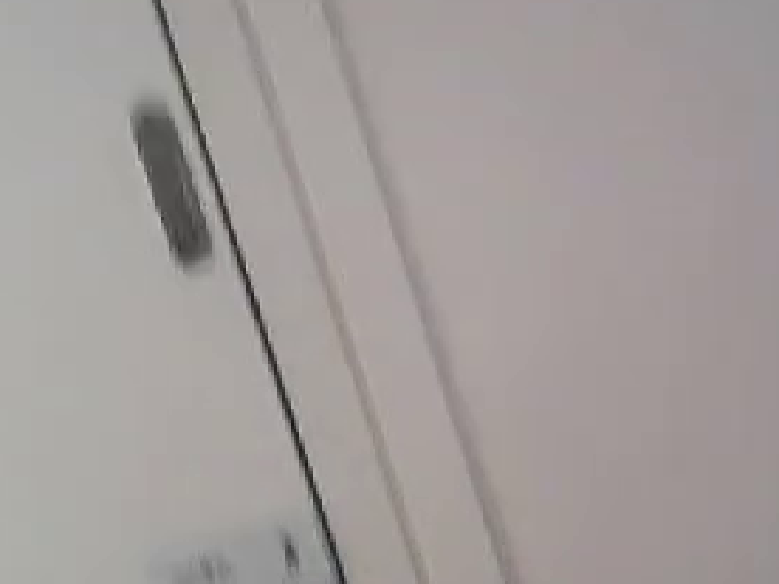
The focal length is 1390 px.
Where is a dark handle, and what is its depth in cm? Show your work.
Position in the image: (173, 184)
Opposite edges: (146, 103), (197, 265)
Span in the image = √((197 - 146)² + (265 - 103)²) = 170 px
Real span ≈ 11.0 cm
Distance = focal length · real span / span in the image = 1390 · 11.0 / 170 = 89.9 cm
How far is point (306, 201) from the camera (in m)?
0.918
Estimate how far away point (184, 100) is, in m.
0.918
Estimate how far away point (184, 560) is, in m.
0.930
